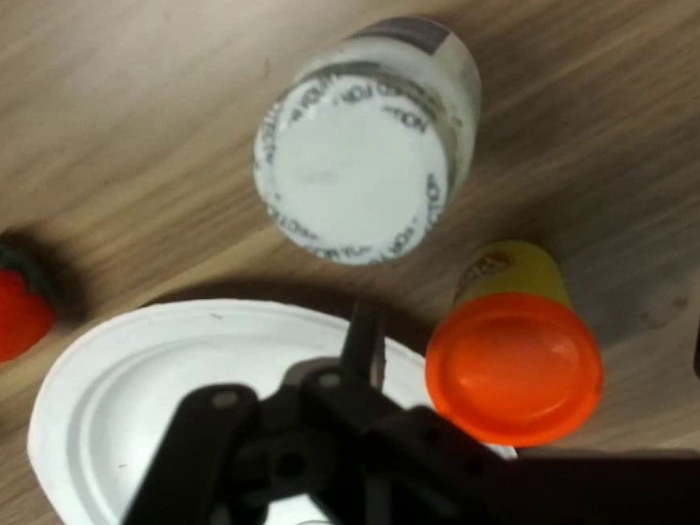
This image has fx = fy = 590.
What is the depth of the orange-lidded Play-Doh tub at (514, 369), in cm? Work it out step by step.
True size ≈ 4.9 cm
Edges: (428, 391), (577, 315)
Apparent size = sqrt((577 - 428)^2 + (391 - 315)^2) = 167 px
Depth = focal length * true size / apparent size = 590 * 4.9 / 167 = 17.3 cm
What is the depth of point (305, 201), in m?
0.12
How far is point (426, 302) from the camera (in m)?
0.23
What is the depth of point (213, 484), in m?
0.09
